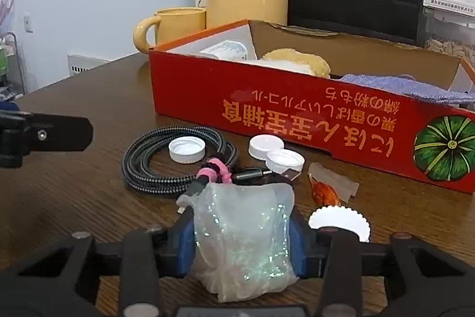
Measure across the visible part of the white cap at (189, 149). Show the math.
Physical size ≈ 3.0 cm
Opposite edges: (168, 149), (205, 149)
Size in pixels = 205 − 168 = 37 px
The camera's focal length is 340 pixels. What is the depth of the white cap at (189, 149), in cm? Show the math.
Distance from the camera = focal length × physical size / size in pixels = 340 × 3.0 / 37 = 27.6 cm
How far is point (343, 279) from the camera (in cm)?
6.9
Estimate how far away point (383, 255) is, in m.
0.087
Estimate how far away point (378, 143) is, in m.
0.252
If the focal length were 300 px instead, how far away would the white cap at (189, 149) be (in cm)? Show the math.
Distance from the camera = focal length × physical size / size in pixels = 300 × 3.0 / 37 = 24.3 cm
